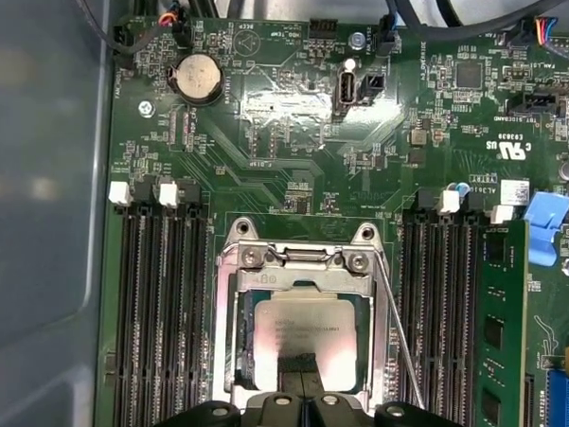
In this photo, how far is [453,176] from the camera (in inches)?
6.72

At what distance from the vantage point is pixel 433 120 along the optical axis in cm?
17.2

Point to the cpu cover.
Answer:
(223,340)

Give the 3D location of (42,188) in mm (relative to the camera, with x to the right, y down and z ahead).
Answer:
(-84, -8, 127)

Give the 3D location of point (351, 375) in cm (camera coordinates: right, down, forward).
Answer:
(2.8, 6.8, 15.7)

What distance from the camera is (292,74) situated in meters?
0.17

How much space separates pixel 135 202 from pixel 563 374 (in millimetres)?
196

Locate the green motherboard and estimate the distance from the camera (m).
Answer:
(288, 140), 0.170 m

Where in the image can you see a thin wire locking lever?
(402, 338)

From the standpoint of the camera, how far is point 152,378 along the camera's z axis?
162mm

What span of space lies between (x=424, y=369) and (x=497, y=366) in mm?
29

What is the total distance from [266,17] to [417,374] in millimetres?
183

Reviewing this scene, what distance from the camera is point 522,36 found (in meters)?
0.17

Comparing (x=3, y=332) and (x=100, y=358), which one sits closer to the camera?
(x=3, y=332)

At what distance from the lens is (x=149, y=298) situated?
16.4 centimetres

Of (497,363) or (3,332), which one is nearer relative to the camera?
(3,332)

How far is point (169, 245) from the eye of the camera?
164mm

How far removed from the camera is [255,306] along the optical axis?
0.16m

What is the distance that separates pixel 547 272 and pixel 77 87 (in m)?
0.21

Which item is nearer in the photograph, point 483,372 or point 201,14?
point 483,372
